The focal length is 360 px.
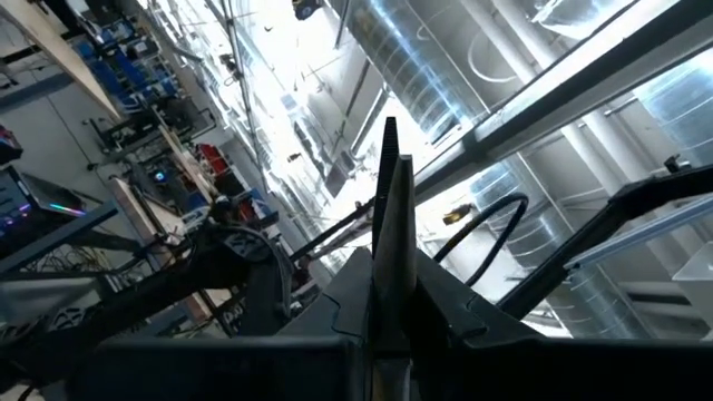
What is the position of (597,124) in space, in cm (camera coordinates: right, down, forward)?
(127.6, -42.4, 191.2)

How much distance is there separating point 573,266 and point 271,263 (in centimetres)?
50.3

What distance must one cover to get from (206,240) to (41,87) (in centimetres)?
374.0

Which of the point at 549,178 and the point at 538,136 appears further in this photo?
the point at 549,178

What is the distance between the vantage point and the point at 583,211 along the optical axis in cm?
247.2

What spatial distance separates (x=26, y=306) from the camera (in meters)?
1.801

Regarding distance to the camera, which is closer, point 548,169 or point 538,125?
point 538,125

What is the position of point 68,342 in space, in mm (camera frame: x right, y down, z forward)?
(-358, 172, 441)

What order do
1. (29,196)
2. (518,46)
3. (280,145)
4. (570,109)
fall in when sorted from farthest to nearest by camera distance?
(280,145) → (518,46) → (29,196) → (570,109)

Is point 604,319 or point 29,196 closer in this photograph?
point 29,196

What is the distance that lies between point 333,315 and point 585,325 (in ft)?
10.369

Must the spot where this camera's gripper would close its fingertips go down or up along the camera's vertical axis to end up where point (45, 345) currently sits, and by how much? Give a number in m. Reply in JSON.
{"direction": "down", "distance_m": 0.153}

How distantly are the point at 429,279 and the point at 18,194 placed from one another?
2.084 meters

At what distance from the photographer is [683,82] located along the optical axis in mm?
1247

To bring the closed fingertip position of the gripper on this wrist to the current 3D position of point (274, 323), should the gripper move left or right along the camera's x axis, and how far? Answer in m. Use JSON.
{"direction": "left", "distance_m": 0.095}

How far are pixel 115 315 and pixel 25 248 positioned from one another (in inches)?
62.58

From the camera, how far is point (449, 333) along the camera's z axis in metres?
0.064

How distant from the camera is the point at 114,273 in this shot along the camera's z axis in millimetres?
2428

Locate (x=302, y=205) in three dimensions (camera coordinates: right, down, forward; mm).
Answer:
(-809, 27, 5195)

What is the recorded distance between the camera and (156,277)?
46.8cm

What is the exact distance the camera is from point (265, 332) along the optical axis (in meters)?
0.353

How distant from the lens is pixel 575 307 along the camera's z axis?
258.1 centimetres

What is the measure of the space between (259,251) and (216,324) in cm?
164.3

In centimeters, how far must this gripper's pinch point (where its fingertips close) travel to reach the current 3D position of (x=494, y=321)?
4.8

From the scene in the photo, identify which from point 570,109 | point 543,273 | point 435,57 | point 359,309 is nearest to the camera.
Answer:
point 359,309

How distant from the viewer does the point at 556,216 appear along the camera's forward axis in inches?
99.24

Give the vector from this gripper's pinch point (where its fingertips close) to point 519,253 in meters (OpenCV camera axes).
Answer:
(1.222, 0.363, 2.648)
